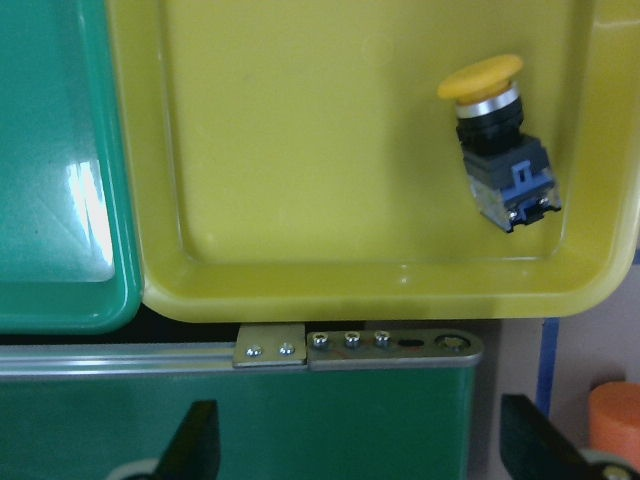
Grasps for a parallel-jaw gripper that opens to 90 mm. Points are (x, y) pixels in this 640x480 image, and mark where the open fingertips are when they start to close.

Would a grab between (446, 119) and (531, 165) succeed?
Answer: No

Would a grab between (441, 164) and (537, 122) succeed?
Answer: Yes

